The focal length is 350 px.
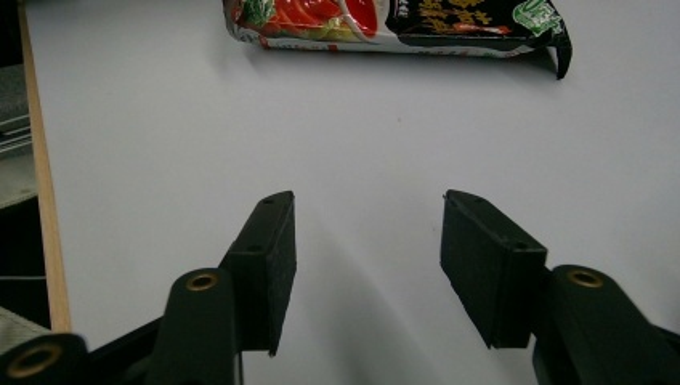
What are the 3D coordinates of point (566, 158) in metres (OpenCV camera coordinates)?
(0.115, -0.017, 0.176)

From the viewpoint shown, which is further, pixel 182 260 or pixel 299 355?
pixel 182 260

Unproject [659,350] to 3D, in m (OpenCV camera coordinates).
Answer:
(0.047, 0.023, 0.051)

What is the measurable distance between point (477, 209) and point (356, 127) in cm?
11.2

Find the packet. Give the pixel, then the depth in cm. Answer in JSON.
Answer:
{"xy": [385, 24], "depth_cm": 20.6}

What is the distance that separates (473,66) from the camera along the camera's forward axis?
0.220 metres

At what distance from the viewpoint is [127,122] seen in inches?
7.51

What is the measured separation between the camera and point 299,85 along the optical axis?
0.209 metres

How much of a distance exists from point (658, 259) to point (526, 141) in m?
0.075

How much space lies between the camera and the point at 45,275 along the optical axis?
145 millimetres

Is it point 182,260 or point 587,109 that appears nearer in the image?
point 182,260

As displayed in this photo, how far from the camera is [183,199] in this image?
0.161 m

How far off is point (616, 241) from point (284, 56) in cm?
20.4

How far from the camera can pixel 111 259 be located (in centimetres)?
14.4

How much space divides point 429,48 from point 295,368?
18.6cm

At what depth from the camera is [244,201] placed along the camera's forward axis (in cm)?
16.1

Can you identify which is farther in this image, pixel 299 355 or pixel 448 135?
pixel 448 135

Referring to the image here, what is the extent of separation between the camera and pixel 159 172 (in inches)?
6.73
